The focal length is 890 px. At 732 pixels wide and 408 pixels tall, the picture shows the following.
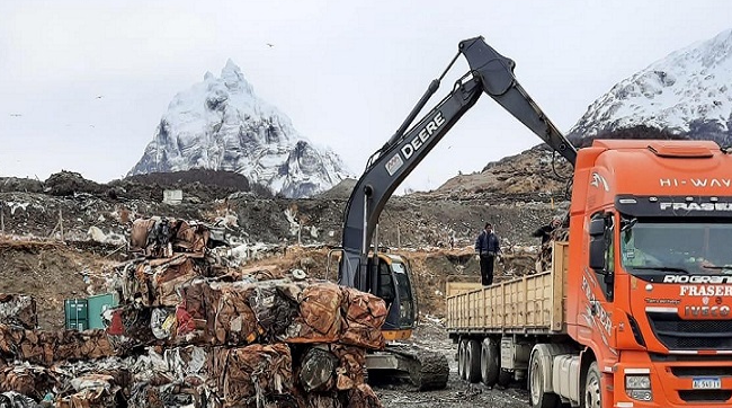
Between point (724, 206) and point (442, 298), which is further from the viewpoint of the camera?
point (442, 298)

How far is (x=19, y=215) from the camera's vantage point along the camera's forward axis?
127ft

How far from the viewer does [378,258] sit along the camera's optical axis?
1785 cm

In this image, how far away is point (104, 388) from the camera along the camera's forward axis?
12663 millimetres

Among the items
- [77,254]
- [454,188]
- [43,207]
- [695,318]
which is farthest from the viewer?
[454,188]

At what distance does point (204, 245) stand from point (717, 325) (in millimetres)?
8391

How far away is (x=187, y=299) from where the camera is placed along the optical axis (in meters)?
11.3

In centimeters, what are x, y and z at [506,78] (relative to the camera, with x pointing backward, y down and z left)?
(-1611, -228, -255)

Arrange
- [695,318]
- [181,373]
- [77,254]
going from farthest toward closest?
1. [77,254]
2. [181,373]
3. [695,318]

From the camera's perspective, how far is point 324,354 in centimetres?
1066

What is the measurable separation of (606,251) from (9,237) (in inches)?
1177

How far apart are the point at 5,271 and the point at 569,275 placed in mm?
24736

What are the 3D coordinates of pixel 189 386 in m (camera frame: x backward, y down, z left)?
(-11.83, 2.43, 2.35)

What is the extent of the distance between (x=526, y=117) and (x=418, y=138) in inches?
79.9

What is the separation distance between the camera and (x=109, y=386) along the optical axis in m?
12.9

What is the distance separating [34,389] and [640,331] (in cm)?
984

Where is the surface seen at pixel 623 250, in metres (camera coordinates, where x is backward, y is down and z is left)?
(-9.95, 0.53, -2.90)

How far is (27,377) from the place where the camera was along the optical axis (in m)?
14.5

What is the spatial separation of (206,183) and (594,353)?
69840 mm

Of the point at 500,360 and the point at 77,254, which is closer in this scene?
the point at 500,360

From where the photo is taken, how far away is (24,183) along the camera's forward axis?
4992cm

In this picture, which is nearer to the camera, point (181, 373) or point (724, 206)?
point (724, 206)

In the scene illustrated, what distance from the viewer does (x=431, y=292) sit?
36.4m
